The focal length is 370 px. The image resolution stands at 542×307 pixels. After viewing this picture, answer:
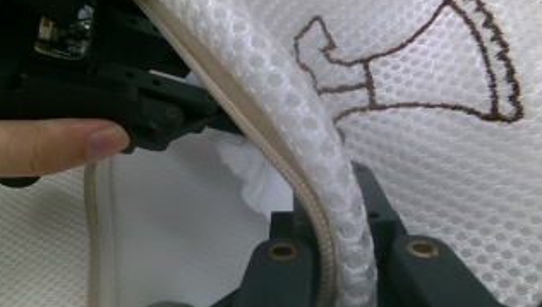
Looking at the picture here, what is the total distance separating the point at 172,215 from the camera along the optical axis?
20.8 cm

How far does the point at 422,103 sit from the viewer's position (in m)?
0.178

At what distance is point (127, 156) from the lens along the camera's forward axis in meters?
0.234

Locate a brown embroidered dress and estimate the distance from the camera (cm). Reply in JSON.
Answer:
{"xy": [448, 59], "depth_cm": 18.7}

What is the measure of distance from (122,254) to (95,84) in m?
0.100

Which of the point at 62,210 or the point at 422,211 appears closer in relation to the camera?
the point at 422,211

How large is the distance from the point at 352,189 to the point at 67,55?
0.111m

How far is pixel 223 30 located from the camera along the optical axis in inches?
3.02

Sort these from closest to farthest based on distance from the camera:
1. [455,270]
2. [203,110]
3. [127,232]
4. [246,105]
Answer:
[455,270] < [246,105] < [203,110] < [127,232]

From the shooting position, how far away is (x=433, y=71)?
18.5cm

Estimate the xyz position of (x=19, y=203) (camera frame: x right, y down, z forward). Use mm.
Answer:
(-143, 29, 220)

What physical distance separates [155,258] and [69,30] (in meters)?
0.114

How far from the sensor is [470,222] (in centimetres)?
14.8

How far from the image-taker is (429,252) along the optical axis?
6.9 centimetres

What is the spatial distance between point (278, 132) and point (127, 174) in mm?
172

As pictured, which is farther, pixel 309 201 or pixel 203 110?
pixel 203 110

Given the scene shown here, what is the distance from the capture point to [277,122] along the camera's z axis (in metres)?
0.077

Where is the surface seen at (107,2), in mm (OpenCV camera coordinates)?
(-69, -64, 165)
